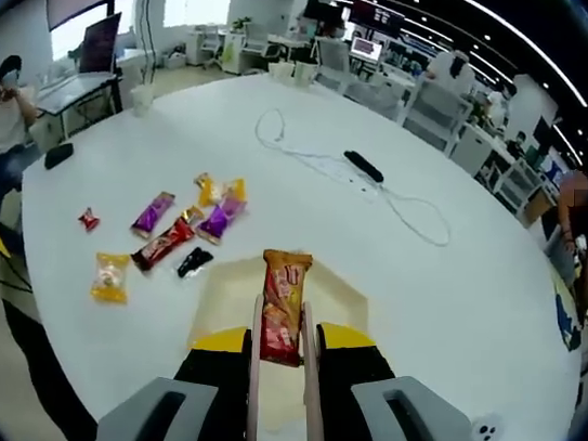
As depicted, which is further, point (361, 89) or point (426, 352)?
point (361, 89)

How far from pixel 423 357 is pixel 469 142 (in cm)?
258.8

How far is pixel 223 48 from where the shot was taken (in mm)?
2984

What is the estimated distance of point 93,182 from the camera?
0.323 meters

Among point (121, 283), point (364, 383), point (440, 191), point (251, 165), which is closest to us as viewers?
point (364, 383)

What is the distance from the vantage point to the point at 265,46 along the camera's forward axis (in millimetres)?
2680

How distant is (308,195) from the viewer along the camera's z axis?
41.7cm

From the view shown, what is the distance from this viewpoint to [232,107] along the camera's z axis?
60.9 cm

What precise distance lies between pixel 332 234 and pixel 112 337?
359 millimetres

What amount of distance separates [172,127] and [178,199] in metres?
0.272

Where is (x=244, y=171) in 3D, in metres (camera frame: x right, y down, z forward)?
(-0.094, -0.093, 0.423)

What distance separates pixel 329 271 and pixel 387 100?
205.3 cm

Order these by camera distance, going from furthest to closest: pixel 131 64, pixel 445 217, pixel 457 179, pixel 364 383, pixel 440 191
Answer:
pixel 131 64
pixel 457 179
pixel 440 191
pixel 445 217
pixel 364 383

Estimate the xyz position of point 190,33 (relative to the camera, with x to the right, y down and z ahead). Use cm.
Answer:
(-193.3, -359.3, 292.7)

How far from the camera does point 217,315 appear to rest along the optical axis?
0.245 m

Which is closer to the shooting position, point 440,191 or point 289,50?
point 440,191

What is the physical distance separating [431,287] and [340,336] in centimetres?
34.1

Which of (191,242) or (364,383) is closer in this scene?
(364,383)

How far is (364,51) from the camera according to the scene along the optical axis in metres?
2.059

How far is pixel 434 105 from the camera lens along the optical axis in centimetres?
128.9

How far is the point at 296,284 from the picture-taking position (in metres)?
0.133

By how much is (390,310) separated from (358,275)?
2.88 inches

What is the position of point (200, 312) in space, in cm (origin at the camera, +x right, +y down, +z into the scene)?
(-10.9, 11.0, 24.0)
